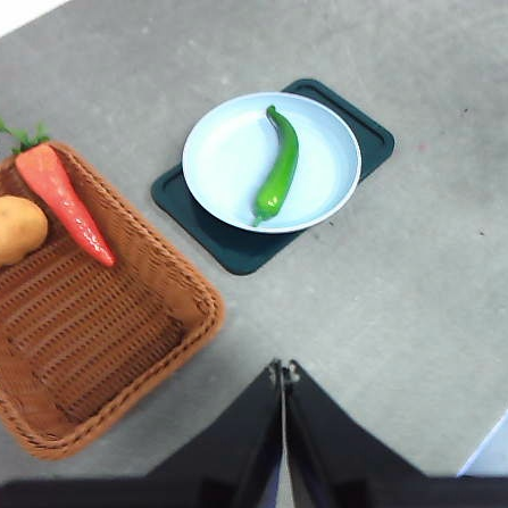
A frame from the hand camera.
If you kept only the pixel columns with index below width / 2, would the wicker basket at pixel (64,340) still be visible? Format: JSON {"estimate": "yes"}
In a left-to-right mirrored copy of this picture, which half holds the wicker basket at pixel (64,340): left or right? Format: JSON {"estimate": "right"}
